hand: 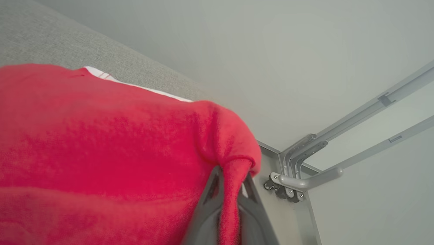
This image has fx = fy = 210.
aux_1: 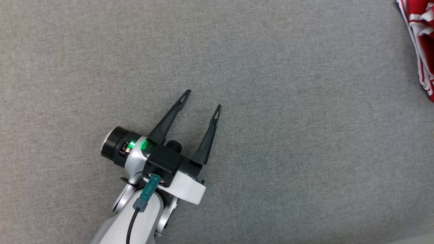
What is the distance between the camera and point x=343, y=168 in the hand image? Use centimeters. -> 71.4
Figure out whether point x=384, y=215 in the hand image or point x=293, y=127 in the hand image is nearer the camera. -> point x=384, y=215 in the hand image
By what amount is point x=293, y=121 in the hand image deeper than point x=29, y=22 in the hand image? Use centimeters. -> 54.0
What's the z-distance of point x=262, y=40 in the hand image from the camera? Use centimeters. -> 57.3
